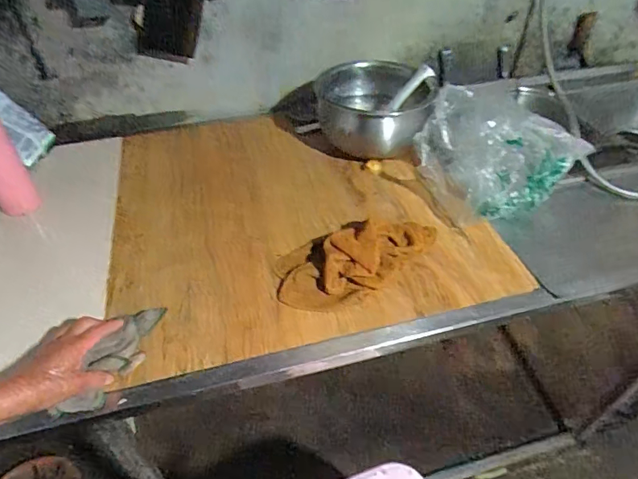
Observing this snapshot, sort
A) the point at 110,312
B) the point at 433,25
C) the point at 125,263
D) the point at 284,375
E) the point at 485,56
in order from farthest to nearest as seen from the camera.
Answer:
the point at 485,56, the point at 433,25, the point at 125,263, the point at 110,312, the point at 284,375

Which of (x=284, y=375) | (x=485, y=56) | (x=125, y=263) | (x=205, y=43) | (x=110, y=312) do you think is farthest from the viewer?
(x=485, y=56)

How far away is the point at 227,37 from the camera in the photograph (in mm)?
985

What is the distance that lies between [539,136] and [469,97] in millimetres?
144

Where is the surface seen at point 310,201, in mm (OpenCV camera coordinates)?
(-17, -73, 873)

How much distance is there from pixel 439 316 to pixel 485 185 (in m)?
0.219

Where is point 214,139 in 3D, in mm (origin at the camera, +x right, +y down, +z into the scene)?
(-232, -222, 995)

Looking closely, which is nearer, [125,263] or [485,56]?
[125,263]

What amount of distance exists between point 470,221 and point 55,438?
4.003ft

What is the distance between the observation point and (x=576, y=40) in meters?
1.270

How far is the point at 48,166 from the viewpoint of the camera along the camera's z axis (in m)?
0.858

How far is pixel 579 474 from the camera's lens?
3.959 feet

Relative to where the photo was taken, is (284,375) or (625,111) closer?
(284,375)

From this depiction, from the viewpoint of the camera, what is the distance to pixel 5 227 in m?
0.803

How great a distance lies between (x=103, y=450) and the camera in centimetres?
126.3

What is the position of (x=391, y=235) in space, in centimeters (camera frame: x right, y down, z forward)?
(10.9, -0.7, 68.8)

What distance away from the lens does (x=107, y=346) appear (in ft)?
1.819

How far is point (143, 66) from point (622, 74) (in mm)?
1126

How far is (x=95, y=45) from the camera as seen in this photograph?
879 mm

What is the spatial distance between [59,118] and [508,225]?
0.915m

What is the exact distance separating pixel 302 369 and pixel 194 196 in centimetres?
41.9

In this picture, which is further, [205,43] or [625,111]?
[625,111]

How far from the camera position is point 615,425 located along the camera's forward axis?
1269 millimetres
